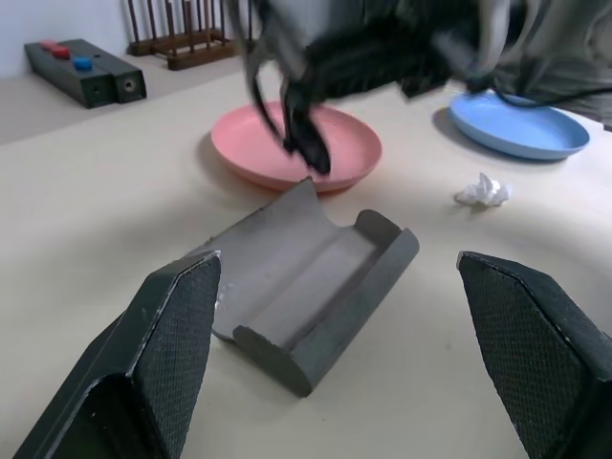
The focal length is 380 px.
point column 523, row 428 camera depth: 0.072 m.
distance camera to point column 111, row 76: 0.490 m.
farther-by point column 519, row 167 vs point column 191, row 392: 0.395 m.
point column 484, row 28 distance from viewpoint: 0.185 m.
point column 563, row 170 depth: 0.476 m.
